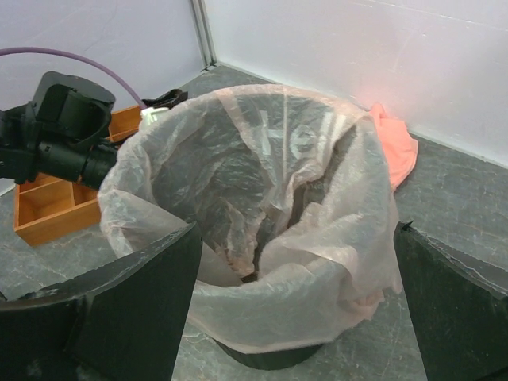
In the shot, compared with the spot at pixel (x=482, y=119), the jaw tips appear lower.
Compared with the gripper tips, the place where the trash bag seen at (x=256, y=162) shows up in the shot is higher.
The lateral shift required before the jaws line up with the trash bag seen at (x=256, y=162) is 4.6cm to the left.
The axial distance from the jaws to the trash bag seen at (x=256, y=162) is 18.0cm.
